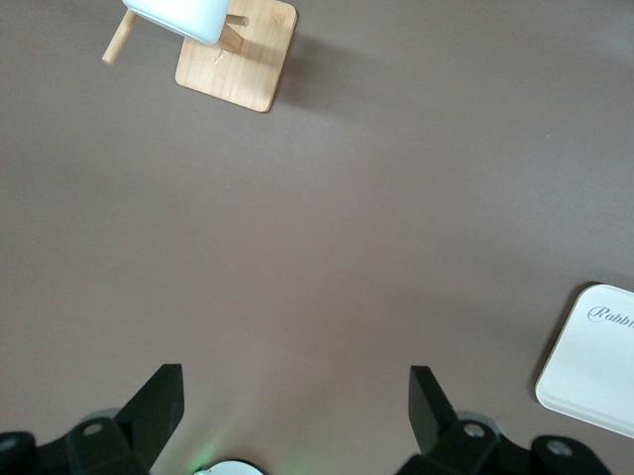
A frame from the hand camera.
Prompt: quick q: the cup at pixel x=183, y=15 under 14 cm from the cam? Yes or no?
Response: No.

Prompt: What depth does the camera see point x=400, y=408 at, in cm?
Response: 66.2 cm.

Prompt: What's the depth to the rack at pixel x=249, y=64, in cm?
Response: 59.0 cm.

Prompt: What is the Euclidean distance between point x=593, y=417 and point x=400, y=408, in cm?
Response: 30.7 cm.

Prompt: How far into the scene is point x=255, y=89, counting from the camera, in cm?
Response: 59.5 cm.

